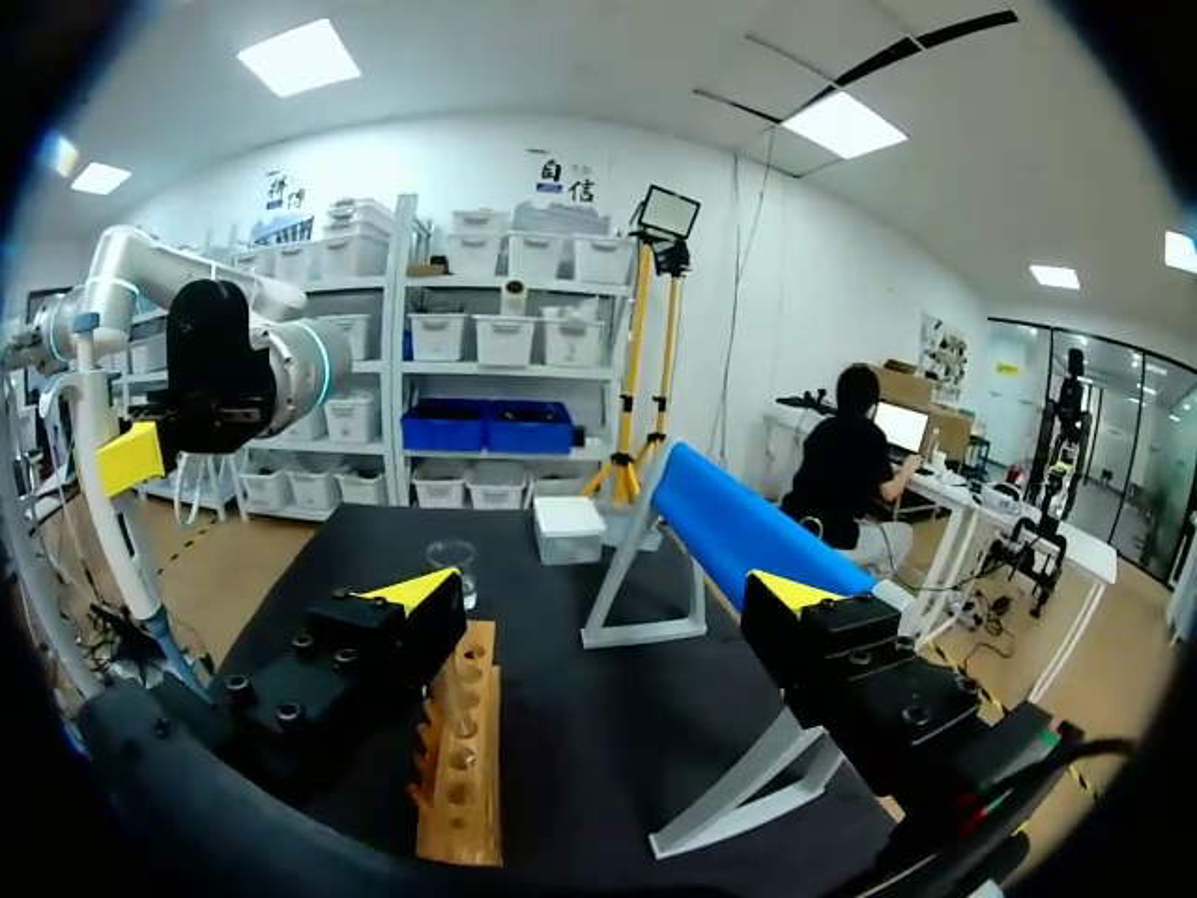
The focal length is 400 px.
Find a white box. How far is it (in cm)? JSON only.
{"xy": [505, 335], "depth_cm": 170.6}
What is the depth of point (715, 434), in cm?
273.9
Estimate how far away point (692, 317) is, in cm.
248.2
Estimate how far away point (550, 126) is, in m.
1.95
